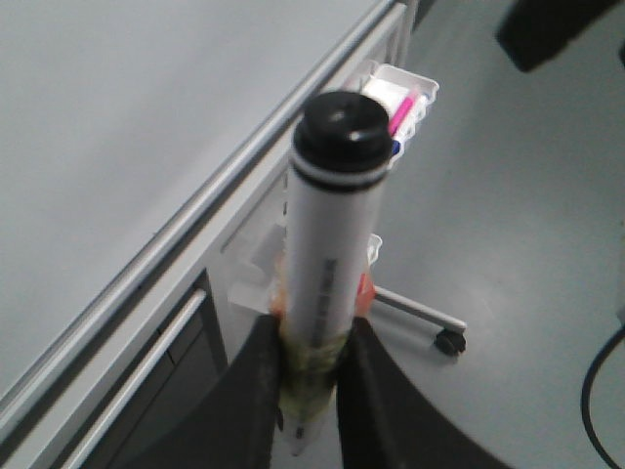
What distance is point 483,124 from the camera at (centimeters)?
166.7 centimetres
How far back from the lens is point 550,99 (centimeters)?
177.1 centimetres
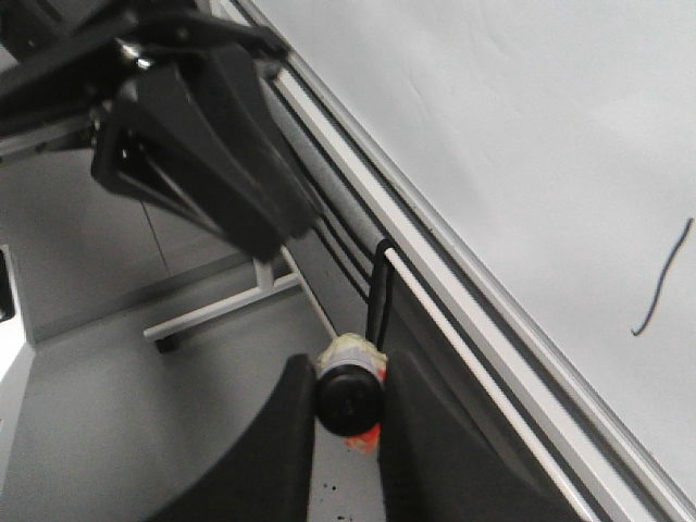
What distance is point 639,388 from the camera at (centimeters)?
28.5 centimetres
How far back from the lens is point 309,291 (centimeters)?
85.3 centimetres
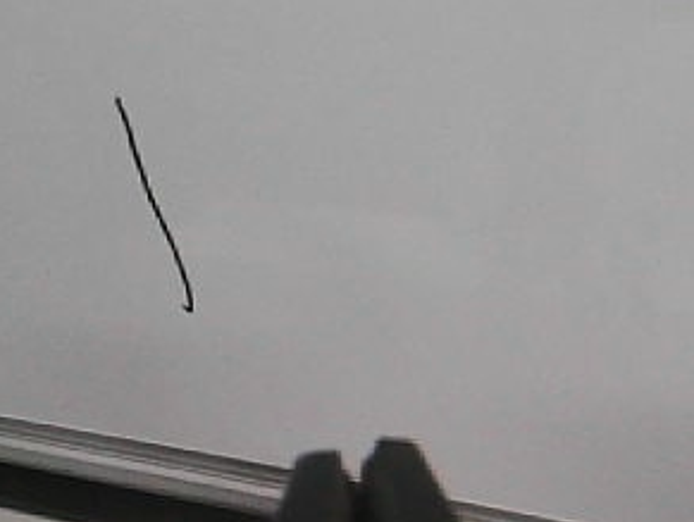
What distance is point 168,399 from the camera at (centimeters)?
42.5 centimetres
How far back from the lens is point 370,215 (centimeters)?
34.9 centimetres
